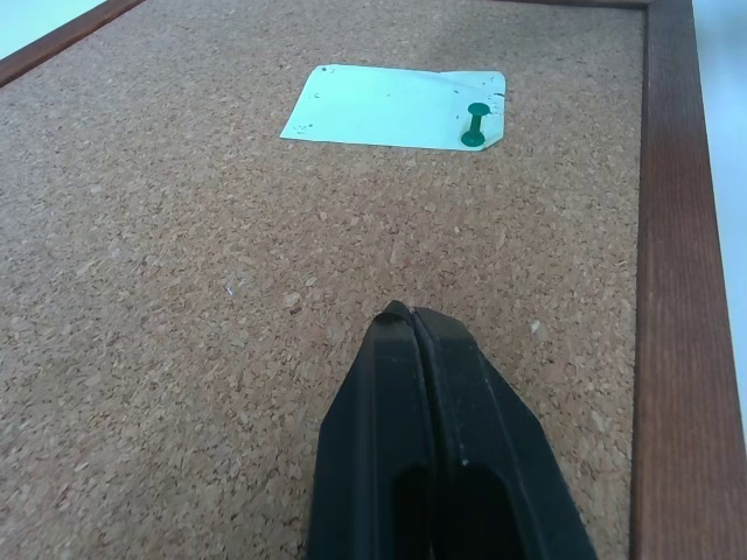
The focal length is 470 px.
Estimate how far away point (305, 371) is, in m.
0.10
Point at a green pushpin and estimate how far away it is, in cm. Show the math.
Pixel: (473, 139)
Endpoints: (471, 146), (479, 103)
Size in the image = √((479 − 471)² + (146 − 103)²) = 44 px
Real size ≈ 1.4 cm
Distance from the camera = focal length × real size ÷ size in the image = 470 × 1.4 ÷ 44 = 15.0 cm
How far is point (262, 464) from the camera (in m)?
0.09
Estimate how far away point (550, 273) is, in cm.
11.8
